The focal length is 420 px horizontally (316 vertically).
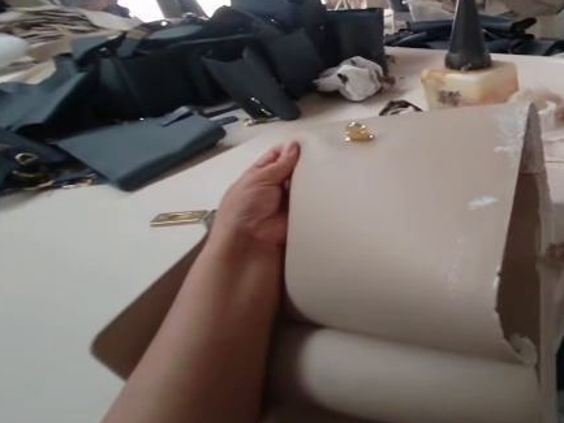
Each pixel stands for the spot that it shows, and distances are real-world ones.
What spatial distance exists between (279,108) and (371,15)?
38.3 centimetres

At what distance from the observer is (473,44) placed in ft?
1.564

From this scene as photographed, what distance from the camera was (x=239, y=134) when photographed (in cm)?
77.7

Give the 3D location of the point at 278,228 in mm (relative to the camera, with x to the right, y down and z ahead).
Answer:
(-1, 15, 332)

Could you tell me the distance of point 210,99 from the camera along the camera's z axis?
0.939 metres

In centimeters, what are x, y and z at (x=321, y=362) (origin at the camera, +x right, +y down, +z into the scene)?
(2.8, 11.4, 29.2)

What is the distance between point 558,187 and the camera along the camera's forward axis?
0.399 m

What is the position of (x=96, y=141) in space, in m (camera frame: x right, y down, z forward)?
(-0.282, -0.156, 0.780)

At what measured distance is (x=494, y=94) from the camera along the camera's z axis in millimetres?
505

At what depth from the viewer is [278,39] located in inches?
30.13

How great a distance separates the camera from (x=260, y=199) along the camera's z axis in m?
0.334

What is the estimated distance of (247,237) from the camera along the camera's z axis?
0.330m

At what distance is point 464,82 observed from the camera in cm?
49.9
